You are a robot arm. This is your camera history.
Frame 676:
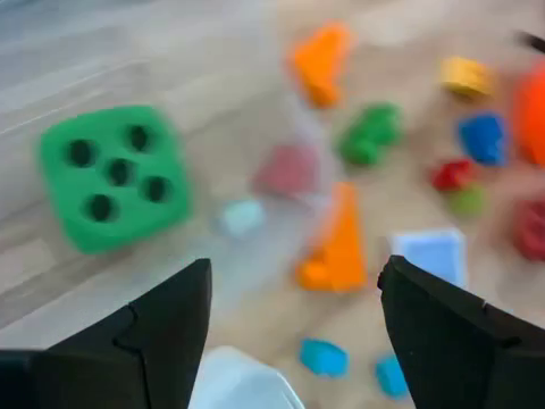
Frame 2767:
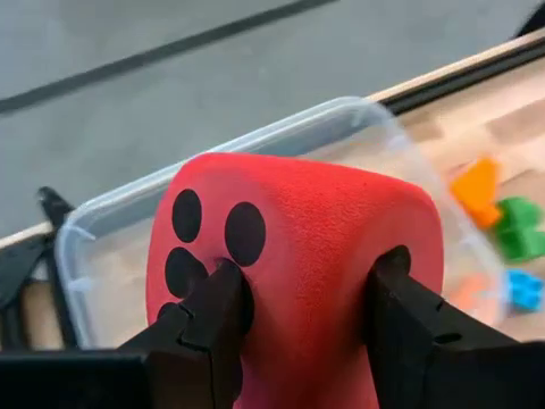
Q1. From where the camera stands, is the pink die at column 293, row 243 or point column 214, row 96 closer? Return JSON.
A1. {"result": "pink die at column 293, row 243"}

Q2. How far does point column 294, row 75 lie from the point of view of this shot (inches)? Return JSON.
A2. {"result_in": 63.0}

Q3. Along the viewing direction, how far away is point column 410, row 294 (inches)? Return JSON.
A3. {"result_in": 3.1}

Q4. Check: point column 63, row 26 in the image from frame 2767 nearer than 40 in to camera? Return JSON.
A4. {"result": false}

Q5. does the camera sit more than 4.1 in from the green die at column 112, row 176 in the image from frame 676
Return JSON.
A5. {"result": true}

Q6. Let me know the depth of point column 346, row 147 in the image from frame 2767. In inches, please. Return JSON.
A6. {"result_in": 17.4}

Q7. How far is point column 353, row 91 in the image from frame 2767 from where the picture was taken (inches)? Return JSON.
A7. {"result_in": 61.2}

